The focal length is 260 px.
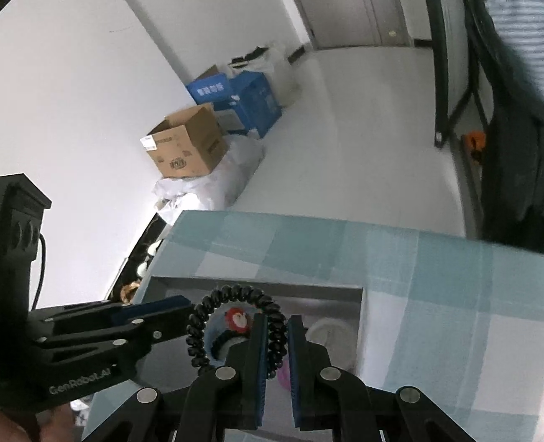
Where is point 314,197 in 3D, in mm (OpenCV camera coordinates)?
(140, -81, 855)

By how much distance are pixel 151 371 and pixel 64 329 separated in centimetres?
10.0

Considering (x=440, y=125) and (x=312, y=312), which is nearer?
(x=312, y=312)

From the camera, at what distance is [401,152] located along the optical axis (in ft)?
2.76

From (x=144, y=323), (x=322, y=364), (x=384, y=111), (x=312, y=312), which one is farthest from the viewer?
(x=384, y=111)

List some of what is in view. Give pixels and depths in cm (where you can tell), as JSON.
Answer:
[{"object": "black spiral hair tie", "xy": [204, 334]}, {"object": "tray", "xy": [271, 285], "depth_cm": 16.5}]

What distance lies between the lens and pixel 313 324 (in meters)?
0.17

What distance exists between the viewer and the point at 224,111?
1.12m

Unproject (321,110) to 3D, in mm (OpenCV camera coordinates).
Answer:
(243, -564, 1200)

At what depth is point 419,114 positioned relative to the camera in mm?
945

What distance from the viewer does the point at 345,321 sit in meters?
0.16

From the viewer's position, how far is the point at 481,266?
16.1 centimetres

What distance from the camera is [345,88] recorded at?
128.3 cm

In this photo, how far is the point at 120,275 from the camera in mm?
914

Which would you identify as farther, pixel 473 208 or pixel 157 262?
pixel 473 208

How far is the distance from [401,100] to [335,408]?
1332 millimetres

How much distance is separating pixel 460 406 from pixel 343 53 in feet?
7.30

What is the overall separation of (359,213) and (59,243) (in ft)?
3.46
